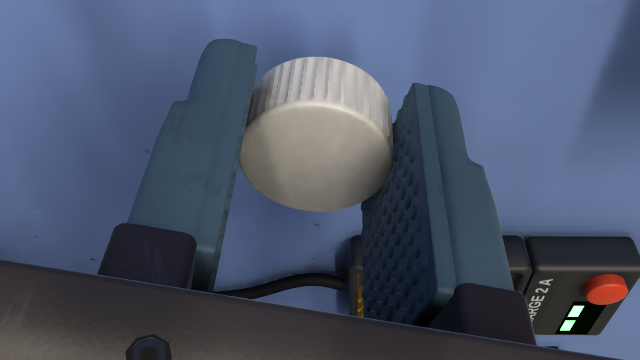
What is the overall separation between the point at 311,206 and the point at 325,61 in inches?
1.35

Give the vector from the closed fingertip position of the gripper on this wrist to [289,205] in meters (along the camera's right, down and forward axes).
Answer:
(-0.006, 0.018, 0.001)

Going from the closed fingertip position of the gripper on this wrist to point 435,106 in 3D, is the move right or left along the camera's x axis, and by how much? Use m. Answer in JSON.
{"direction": "right", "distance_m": 0.025}

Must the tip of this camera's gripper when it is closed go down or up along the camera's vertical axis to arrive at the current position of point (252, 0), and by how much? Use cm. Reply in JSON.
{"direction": "up", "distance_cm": 4.0}

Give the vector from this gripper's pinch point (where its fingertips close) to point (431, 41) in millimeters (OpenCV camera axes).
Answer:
(35, -30, 38)

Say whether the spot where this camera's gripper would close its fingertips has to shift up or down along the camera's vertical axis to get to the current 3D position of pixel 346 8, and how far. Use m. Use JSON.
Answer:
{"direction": "up", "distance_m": 0.037}

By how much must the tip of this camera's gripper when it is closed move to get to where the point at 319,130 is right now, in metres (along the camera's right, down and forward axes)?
(0.001, 0.002, -0.017)

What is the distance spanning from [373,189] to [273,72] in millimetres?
34

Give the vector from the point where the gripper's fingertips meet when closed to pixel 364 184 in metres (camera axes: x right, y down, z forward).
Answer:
(0.011, 0.013, -0.006)

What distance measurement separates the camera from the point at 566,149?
0.200m

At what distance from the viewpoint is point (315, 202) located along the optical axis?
0.130 m

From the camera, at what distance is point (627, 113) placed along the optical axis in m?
0.187

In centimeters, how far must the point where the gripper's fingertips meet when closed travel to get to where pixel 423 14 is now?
5.7

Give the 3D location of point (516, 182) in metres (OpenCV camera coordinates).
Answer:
(0.075, 0.001, 0.214)

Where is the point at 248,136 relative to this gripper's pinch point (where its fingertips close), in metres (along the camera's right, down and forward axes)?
(-0.014, 0.003, -0.015)

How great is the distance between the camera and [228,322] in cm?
6.5

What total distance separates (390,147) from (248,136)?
30 millimetres

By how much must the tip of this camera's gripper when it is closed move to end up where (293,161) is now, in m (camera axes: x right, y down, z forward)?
(-0.005, 0.008, -0.010)

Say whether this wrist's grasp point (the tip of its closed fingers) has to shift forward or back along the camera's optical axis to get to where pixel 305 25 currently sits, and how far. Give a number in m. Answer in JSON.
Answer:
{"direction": "forward", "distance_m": 0.036}

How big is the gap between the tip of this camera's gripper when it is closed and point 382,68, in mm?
56
